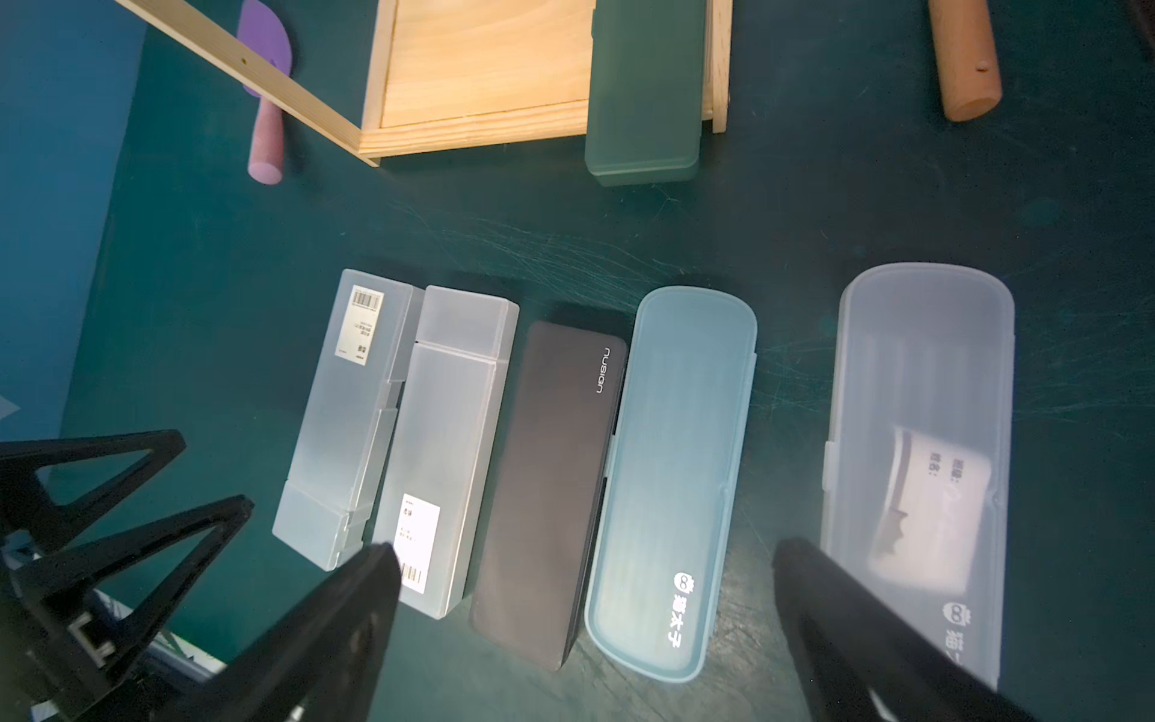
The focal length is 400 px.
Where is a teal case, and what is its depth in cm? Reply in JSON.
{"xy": [675, 447], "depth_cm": 25.0}
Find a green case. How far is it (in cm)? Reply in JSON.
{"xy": [643, 131], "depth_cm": 24.7}
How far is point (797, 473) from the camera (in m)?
0.241
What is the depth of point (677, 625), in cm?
23.5
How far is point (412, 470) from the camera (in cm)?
29.9
